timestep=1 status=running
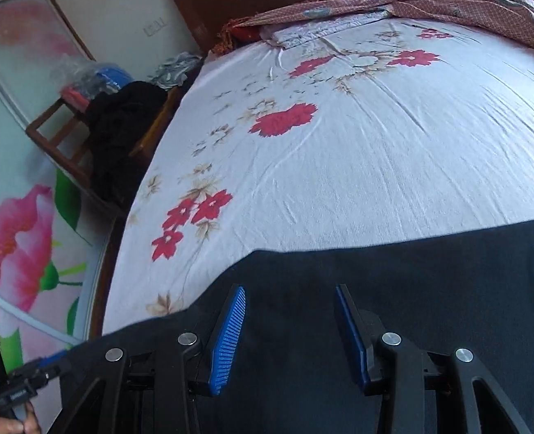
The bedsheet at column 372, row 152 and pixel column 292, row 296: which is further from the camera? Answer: the bedsheet at column 372, row 152
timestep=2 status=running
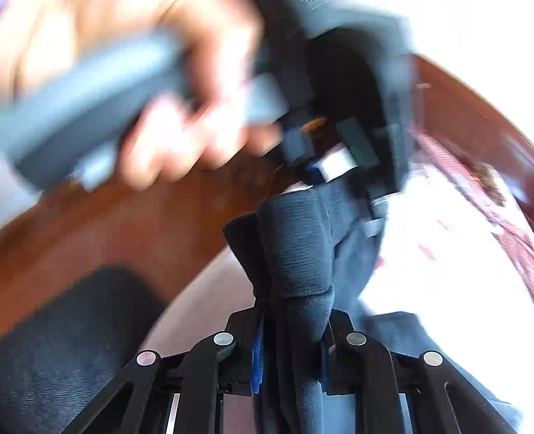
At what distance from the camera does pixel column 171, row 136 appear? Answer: 3.0 inches
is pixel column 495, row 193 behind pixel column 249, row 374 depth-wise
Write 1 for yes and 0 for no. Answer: 1
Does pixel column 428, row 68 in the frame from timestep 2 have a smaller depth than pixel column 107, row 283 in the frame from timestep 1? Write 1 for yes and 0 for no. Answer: 0
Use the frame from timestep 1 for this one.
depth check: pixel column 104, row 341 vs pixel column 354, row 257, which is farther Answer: pixel column 104, row 341
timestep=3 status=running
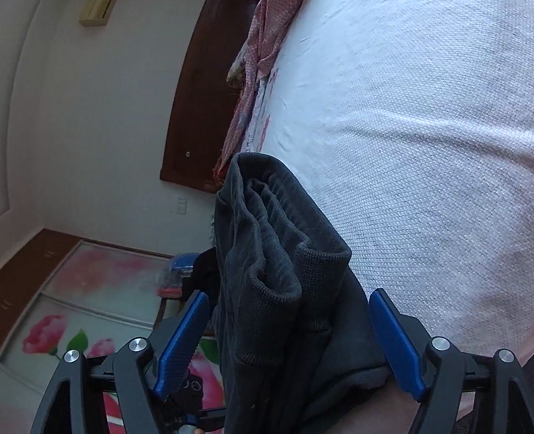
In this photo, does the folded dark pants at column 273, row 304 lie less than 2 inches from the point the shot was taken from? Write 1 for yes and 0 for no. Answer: 0
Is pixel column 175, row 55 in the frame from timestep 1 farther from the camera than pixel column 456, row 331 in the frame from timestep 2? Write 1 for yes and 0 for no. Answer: 1
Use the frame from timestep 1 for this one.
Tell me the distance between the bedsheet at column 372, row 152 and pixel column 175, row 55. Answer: 70.8 inches
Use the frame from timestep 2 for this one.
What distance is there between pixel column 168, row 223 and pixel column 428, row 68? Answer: 76.0 inches
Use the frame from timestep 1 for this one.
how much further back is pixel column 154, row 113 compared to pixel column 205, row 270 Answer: 26.6 inches
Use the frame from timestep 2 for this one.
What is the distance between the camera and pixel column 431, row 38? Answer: 47.3 inches
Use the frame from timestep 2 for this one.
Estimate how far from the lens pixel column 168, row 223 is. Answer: 41.6 inches
